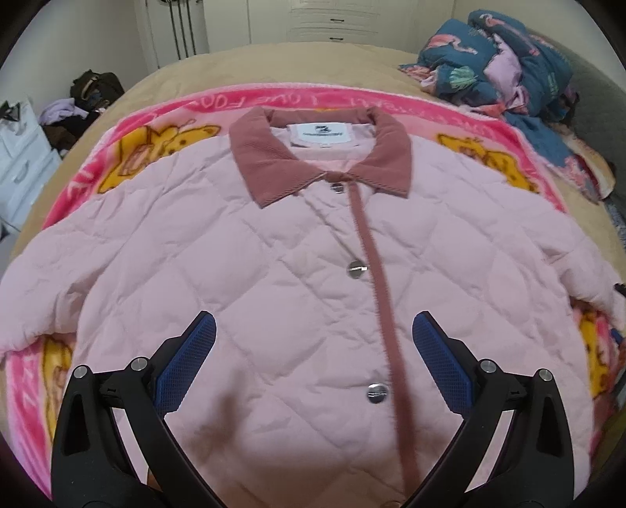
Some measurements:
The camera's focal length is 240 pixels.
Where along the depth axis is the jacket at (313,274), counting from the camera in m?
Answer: 0.192
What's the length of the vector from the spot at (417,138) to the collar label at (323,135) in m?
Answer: 0.139
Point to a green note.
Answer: not found
